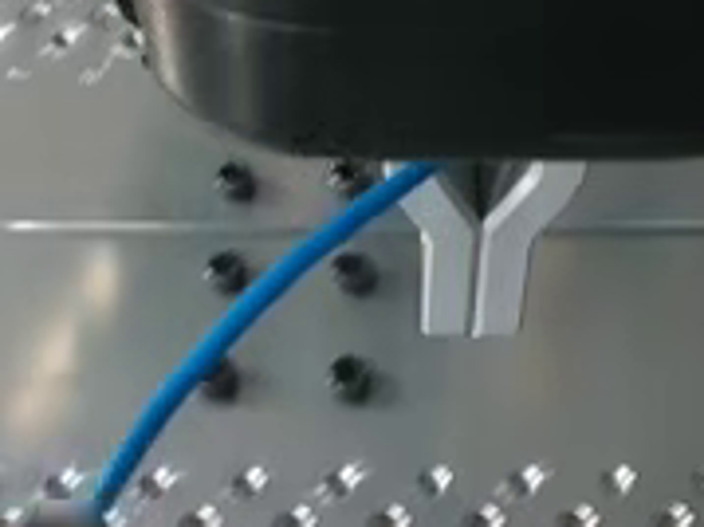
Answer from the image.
Pixel (407, 481) sits 0.259 m from the camera.
Pixel (21, 13) sits 0.350 m from the camera.
Pixel (635, 175) sits 0.312 m from the camera.
